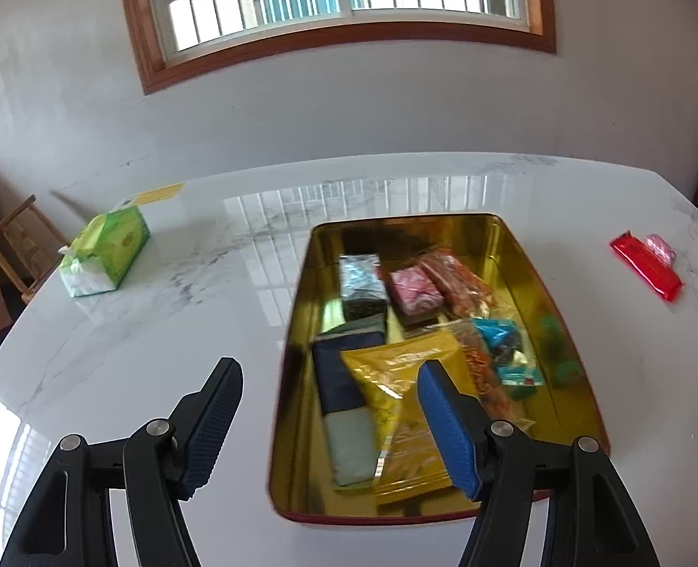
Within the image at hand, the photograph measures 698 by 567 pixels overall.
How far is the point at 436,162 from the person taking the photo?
0.497 metres

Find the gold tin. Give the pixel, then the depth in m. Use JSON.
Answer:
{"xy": [515, 259], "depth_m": 0.241}

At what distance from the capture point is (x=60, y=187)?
1022mm

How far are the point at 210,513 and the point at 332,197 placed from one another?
39.3 cm

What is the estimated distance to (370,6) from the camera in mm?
821

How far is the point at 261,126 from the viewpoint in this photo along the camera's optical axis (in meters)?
0.988

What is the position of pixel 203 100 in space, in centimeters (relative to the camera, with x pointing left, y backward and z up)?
(49.6, -90.3, 64.0)

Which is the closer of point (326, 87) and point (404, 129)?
point (326, 87)

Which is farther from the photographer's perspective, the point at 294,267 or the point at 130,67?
the point at 130,67

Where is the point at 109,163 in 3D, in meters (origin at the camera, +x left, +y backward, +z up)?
(0.992, -1.000, 0.502)

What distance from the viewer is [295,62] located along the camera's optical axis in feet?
2.794

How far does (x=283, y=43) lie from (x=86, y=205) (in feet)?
3.744

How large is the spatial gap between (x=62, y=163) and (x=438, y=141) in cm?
162.5

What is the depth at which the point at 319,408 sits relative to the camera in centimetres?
20.2

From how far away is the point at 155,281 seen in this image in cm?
33.4

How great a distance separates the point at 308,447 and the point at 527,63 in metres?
1.286

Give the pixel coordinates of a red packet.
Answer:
(646,266)

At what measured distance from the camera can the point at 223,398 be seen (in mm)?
91
